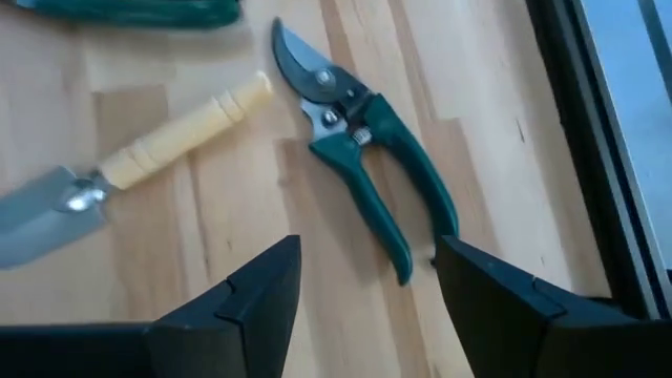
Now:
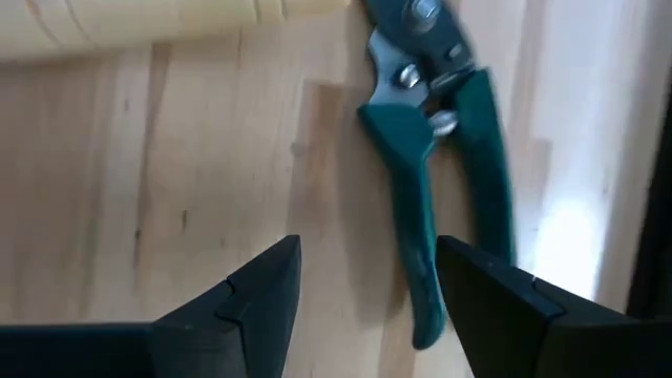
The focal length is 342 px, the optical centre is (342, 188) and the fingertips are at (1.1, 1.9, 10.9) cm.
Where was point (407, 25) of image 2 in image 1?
[320, 90]
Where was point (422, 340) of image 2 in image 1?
[402, 278]
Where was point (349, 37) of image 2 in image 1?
[290, 109]
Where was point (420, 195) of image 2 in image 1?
[363, 184]
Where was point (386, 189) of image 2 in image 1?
[346, 188]
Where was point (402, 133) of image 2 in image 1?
[339, 151]
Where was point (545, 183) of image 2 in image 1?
[468, 147]
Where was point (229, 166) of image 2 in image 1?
[245, 207]
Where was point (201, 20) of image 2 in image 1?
[205, 132]
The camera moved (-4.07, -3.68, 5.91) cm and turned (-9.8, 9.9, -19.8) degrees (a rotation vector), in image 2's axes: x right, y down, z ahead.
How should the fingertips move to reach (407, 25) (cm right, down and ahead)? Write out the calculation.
In image 1: (320, 90)
Lens distortion: small
Corrected for the turn = (320, 90) rotated by (9.8, -9.9, 19.8) degrees = (306, 9)
Shift in x = 306 − 407 = -101 px
Pixels from centre = 306 − 342 = -36 px
Depth = (focal length × move right − pixels from centre × move ahead) / shift = (342 × (-4.07) − (-36) × 5.91) / (-101) = (-1391.94 − (-212.76)) / (-101) = -1179.18 / (-101) = 11.7 cm
Right of the camera = (x − centre x) × depth / focal length = (407 − 342) × 11.7 / 342 = 2.2 cm
Down from the camera = (y − centre y) × depth / focal length = (25 − 188) × 11.7 / 342 = -5.6 cm
Offset = (right, down, depth) − fingertips = (2.2, -5.6, 11.7) − (1.1, 1.9, 10.9) = (1.1, -7.5, 0.8) cm
If I closed now, would that point be between the fingertips? no
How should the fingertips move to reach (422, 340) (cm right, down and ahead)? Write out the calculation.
In image 1: (402, 278)
Lens distortion: small
Corrected for the turn = (402, 278) rotated by (9.8, -9.9, 19.8) degrees = (320, 222)
Shift in y = 222 − 340 = -118 px
Pixels from centre = 222 − 188 = 34 px
Depth = (focal length × move down − pixels from centre × move ahead) / shift = (342 × (-3.68) − 34 × 5.91) / (-118) = (-1258.56 − 200.94) / (-118) = -1459.5 / (-118) = 12.4 cm
Right of the camera = (x − centre x) × depth / focal length = (422 − 342) × 12.4 / 342 = 2.9 cm
Down from the camera = (y − centre y) × depth / focal length = (340 − 188) × 12.4 / 342 = 5.5 cm
Offset = (right, down, depth) − fingertips = (2.9, 5.5, 12.4) − (1.1, 1.9, 10.9) = (1.8, 3.6, 1.5) cm
If I closed now, would that point be between the fingertips? no
